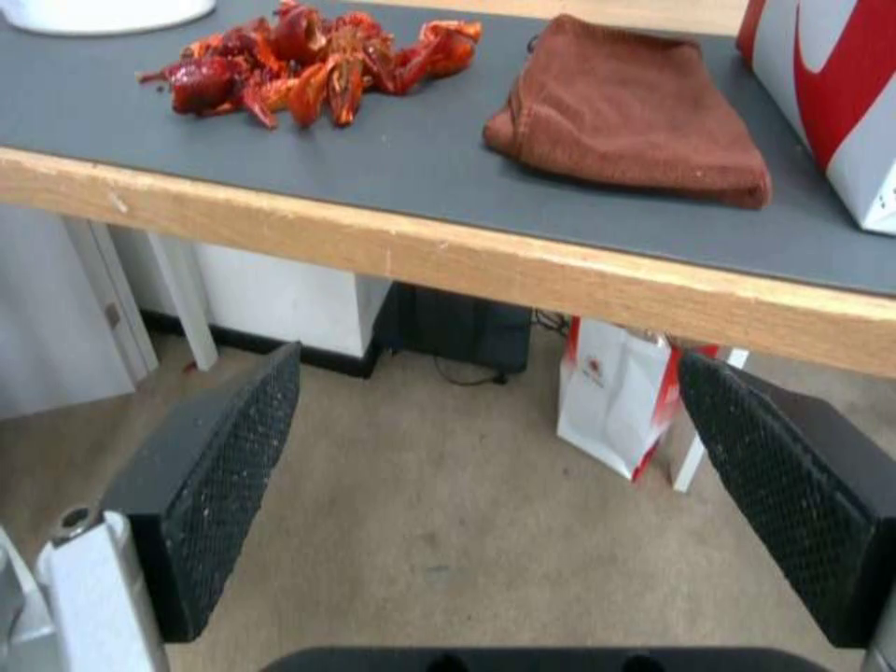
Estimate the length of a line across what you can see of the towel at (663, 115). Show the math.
Physical size: about 14.3 cm
Edge pixels: (513, 84), (749, 133)
Size in the image = sqrt((749 - 513)^2 + (133 - 84)^2) = 241 px
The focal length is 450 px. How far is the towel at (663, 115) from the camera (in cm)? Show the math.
Distance from the camera = focal length * physical size / size in the image = 450 * 14.3 / 241 = 26.7 cm
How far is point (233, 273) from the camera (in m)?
1.144
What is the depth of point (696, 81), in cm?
30.8
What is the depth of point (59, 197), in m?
0.253
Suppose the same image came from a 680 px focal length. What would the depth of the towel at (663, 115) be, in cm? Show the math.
Distance from the camera = focal length * physical size / size in the image = 680 * 14.3 / 241 = 40.3 cm
